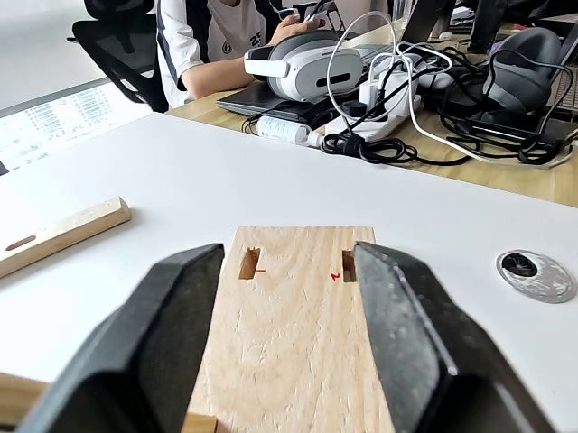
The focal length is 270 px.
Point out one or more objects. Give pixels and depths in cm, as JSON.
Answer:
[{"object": "seat board", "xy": [298, 334], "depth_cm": 15.8}]

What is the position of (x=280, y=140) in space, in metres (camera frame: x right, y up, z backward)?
(-0.014, 0.144, -0.427)

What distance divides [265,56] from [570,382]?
1.950 ft

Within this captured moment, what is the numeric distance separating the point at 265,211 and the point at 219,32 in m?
0.783

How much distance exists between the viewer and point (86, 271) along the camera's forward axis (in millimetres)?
272

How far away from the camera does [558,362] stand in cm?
16.7

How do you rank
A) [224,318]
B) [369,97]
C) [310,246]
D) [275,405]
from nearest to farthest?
1. [275,405]
2. [224,318]
3. [310,246]
4. [369,97]

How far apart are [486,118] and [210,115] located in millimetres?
489

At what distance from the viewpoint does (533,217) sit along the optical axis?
25.4cm

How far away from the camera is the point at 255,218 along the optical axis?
0.297 meters

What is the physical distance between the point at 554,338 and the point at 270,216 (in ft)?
0.802

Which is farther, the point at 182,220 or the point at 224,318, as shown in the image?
the point at 182,220

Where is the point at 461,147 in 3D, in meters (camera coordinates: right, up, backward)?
(0.228, 0.113, -0.364)

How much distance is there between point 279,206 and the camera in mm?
309

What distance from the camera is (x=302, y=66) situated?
0.458 metres

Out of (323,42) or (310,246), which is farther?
(323,42)

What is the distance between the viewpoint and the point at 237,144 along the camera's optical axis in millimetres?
433

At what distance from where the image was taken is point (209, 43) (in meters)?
0.808
